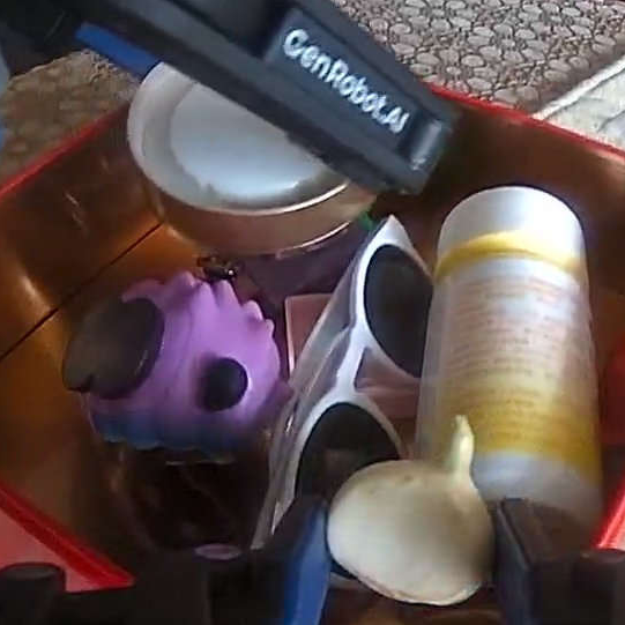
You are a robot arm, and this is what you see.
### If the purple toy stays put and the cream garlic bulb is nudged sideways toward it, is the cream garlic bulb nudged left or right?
Left.

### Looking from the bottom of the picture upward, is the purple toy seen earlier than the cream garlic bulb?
No.

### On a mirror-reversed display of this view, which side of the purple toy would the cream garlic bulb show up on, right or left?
Left.

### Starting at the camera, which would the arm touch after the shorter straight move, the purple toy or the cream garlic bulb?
The cream garlic bulb.

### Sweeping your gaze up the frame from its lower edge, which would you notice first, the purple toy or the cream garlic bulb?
The cream garlic bulb.

